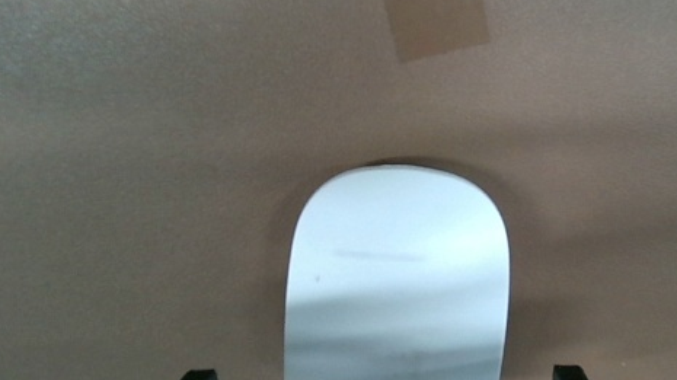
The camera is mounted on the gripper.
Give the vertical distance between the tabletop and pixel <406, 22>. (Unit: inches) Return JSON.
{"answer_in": 0.0}
